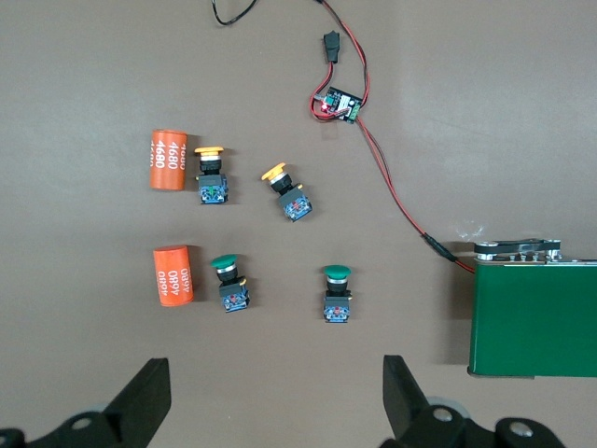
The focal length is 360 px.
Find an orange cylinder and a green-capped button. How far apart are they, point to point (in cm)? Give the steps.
Orange cylinder: at (169, 144), depth: about 48.5 cm
Green-capped button: at (337, 271), depth: about 51.1 cm
Difference across the image: about 28.7 cm
Depth difference = 51.1 - 48.5 = 2.6 cm
Straight-line distance = sqrt(difference across the image^2 + depth difference^2) = sqrt(28.7^2 + 2.6^2) = 28.8 cm
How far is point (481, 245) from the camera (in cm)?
45.8
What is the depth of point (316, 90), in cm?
49.7
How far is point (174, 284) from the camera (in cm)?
50.4
